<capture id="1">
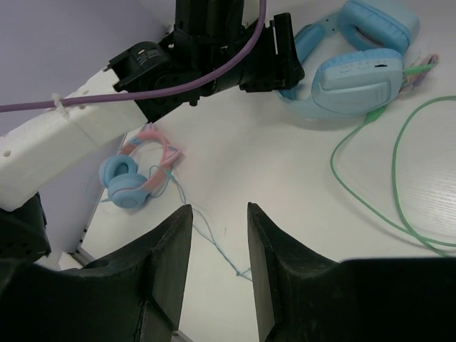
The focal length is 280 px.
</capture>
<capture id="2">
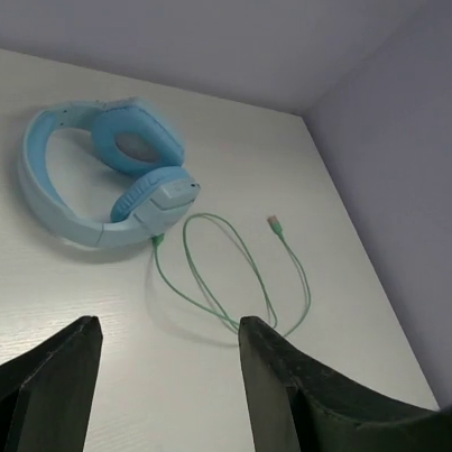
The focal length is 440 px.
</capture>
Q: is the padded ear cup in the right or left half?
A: left
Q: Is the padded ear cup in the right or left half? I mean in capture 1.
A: right
